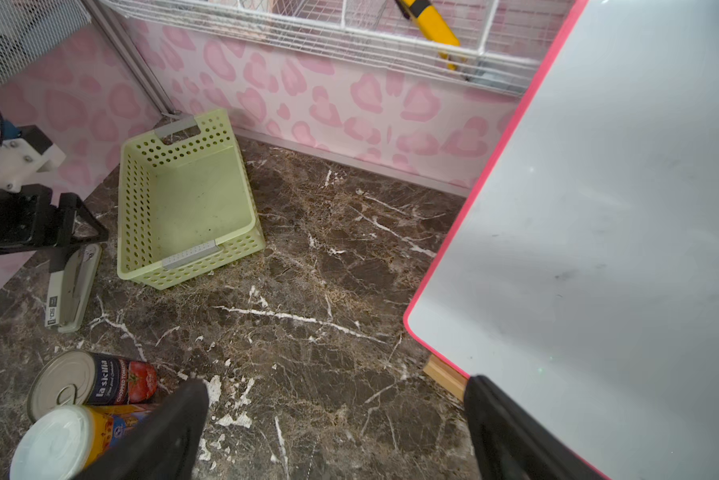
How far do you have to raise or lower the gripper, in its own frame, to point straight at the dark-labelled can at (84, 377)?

It's 17.8 centimeters down.

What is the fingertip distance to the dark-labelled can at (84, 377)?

It measures 36.4 centimeters.

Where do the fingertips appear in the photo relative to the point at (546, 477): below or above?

In the photo, the fingertips are above the point at (546, 477).

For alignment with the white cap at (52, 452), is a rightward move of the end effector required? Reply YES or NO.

NO

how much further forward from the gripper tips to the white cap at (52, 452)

I'd say 7.2 centimeters.

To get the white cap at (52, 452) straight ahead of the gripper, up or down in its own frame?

The gripper should go down.

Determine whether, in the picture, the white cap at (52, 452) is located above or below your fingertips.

The white cap at (52, 452) appears below the fingertips in the picture.

